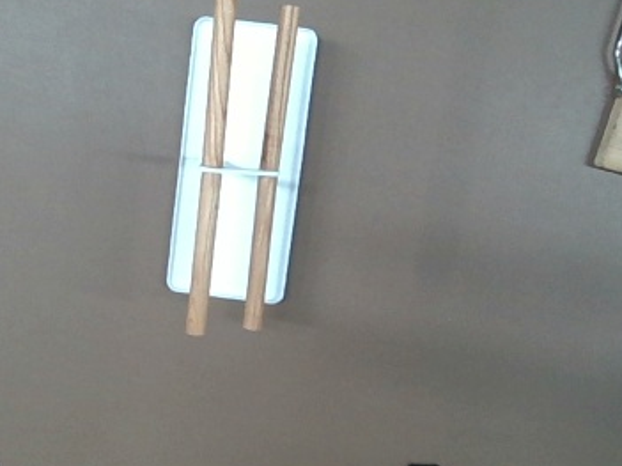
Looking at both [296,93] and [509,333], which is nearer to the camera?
[296,93]

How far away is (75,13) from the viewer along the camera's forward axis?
58.0 centimetres

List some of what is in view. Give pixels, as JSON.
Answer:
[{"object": "white tray", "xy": [241, 156]}]

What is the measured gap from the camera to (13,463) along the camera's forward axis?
631mm

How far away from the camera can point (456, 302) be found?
63.8 cm

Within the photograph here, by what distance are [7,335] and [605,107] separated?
22.60 inches

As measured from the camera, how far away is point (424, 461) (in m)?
0.66

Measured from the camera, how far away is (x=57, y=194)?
0.60 metres

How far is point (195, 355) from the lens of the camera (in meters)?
0.63

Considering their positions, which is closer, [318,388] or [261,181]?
[261,181]

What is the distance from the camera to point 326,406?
644mm

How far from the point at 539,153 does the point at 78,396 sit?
1.554ft

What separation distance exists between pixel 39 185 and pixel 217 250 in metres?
0.18

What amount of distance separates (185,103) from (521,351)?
37.9 centimetres

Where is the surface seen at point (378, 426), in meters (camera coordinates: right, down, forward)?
(0.062, 0.181, 0.649)

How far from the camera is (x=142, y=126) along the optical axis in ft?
1.96

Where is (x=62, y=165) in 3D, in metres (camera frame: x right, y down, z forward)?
(-0.222, -0.060, 0.597)
